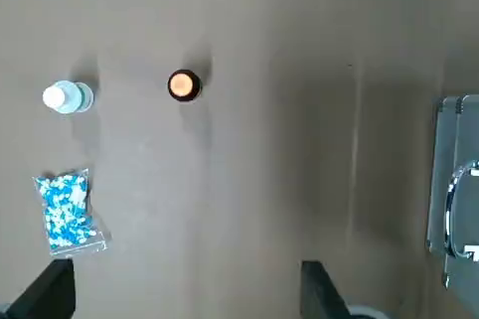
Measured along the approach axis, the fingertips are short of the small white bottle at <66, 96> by 14.6 in.
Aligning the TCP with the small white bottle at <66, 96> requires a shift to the left.
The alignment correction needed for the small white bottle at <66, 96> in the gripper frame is 7.6 in to the left and 2.5 in up.
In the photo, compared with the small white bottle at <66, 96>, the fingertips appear lower.
